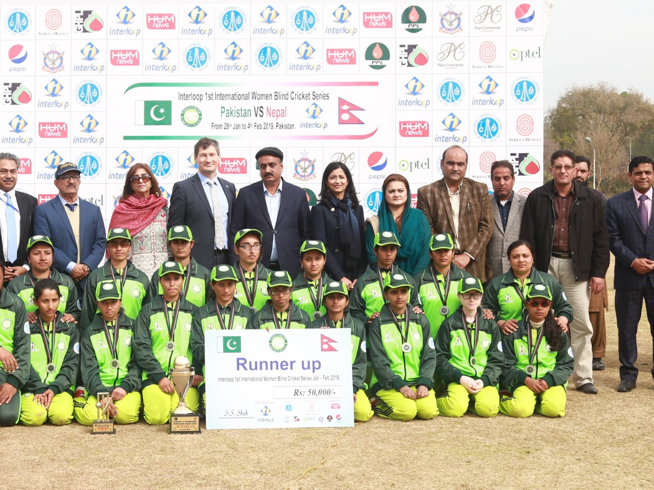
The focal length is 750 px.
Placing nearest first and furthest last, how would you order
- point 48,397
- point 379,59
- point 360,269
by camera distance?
point 48,397 < point 360,269 < point 379,59

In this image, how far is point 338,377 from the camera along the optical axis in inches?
218

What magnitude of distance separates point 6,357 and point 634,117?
186 ft

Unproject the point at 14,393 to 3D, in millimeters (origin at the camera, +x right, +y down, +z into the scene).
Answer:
(-2285, 1087, 5378)

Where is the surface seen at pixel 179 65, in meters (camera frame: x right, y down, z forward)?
(-1.59, -1.94, 8.04)

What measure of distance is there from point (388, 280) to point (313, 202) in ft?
7.06

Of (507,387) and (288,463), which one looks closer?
(288,463)

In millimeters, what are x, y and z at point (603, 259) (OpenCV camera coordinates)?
(2455, 133, 6921)

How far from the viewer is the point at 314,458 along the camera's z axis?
4.55 metres

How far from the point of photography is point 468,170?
26.9 ft

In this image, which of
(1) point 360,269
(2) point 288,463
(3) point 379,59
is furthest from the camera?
(3) point 379,59

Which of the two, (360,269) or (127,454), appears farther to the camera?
(360,269)

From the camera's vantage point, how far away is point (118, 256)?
20.1 feet

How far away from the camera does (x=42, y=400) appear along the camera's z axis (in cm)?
538

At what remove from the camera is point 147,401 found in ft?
18.1

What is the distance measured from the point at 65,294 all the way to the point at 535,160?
505cm

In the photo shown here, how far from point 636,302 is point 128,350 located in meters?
4.45

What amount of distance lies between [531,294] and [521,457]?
1.78 meters

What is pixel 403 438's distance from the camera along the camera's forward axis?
511 cm

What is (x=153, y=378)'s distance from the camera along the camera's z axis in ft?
18.4

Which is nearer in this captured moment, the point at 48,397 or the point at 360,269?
the point at 48,397

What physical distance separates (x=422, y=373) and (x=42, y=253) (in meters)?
3.15

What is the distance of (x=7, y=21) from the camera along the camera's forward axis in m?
7.86
